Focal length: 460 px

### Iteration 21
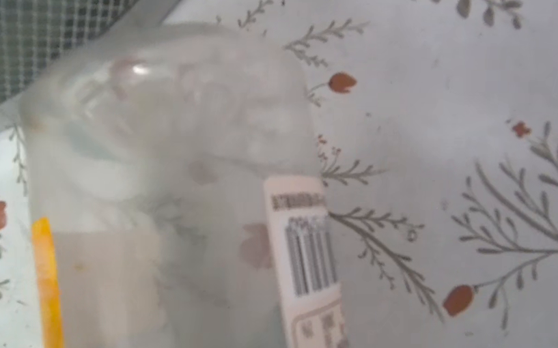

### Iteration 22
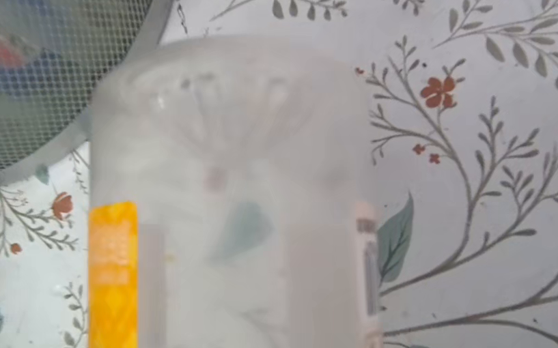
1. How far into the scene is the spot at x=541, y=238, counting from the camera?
16.9 cm
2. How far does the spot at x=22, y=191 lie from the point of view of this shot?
21.8 cm
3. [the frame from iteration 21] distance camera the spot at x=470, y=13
13.2 cm
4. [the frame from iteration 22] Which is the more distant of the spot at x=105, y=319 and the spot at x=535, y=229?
the spot at x=535, y=229
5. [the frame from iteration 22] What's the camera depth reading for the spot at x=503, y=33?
19.2 cm
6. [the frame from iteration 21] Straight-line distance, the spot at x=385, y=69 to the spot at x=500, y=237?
5.1 cm
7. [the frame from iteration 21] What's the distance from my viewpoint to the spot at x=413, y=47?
13.1 cm
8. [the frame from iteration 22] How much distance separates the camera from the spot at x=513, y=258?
16.9 cm
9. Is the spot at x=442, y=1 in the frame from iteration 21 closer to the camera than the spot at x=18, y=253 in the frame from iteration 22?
yes
